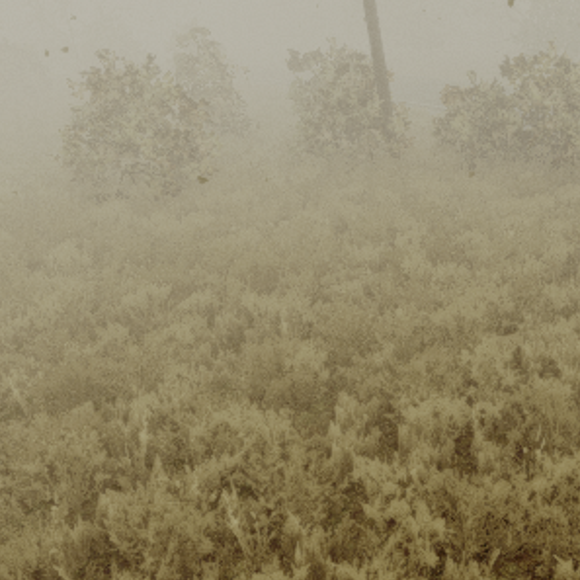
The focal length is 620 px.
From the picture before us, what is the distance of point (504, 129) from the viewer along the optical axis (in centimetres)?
1326

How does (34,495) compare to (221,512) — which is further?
(34,495)

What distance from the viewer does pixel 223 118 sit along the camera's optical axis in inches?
680

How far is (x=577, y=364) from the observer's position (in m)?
5.73

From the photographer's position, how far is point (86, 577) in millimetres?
4881

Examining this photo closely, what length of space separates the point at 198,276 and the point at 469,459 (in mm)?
4789

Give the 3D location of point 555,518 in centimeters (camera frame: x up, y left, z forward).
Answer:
(-158, -185, 421)

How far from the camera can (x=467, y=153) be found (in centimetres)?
1469

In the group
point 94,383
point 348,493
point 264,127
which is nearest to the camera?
point 348,493

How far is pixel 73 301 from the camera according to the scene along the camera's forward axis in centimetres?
886

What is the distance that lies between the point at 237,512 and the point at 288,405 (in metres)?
1.45

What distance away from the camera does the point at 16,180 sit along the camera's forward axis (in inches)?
598

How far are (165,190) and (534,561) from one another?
9847 mm

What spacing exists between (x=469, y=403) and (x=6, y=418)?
14.8ft

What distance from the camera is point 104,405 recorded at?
6435mm

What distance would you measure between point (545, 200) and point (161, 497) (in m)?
8.02

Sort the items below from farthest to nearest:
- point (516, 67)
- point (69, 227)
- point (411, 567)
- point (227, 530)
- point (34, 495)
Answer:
point (516, 67), point (69, 227), point (34, 495), point (227, 530), point (411, 567)

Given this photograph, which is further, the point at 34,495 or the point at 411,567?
the point at 34,495

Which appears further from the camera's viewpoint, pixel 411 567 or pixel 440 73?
pixel 440 73

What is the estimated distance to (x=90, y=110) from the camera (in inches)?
497

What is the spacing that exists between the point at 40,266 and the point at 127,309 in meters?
2.97

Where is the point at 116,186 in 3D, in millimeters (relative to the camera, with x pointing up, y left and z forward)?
(2185, 3400, 13617)
